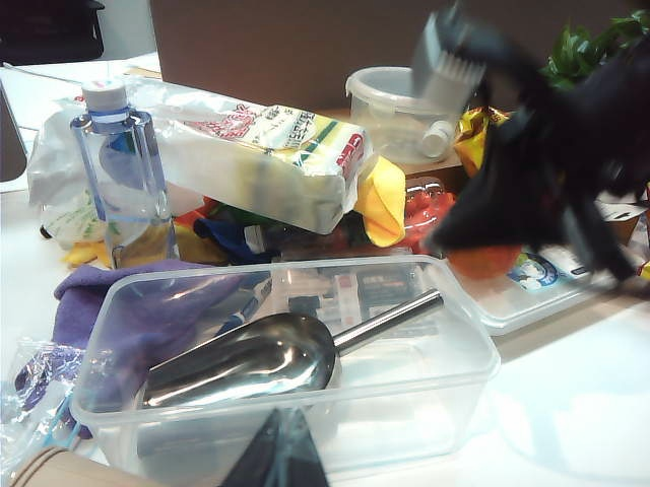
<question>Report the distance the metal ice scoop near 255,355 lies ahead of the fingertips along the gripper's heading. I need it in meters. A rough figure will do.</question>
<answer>0.24</answer>
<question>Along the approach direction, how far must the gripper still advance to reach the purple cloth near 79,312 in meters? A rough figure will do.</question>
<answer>0.26</answer>
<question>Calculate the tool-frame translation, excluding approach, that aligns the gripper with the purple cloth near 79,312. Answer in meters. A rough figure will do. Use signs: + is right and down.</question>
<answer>(-0.22, 0.17)</answer>
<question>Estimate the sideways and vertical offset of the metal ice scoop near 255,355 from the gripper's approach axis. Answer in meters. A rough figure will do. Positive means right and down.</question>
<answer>(-0.06, 0.20)</answer>
